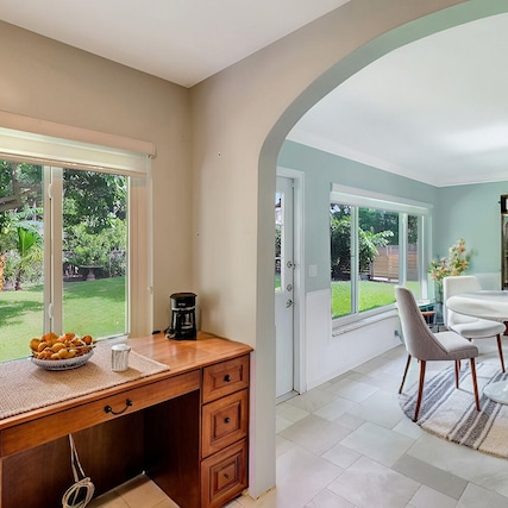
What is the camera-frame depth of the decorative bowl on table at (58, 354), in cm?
160.8
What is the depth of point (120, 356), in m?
1.605
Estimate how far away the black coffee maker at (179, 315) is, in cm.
206.6
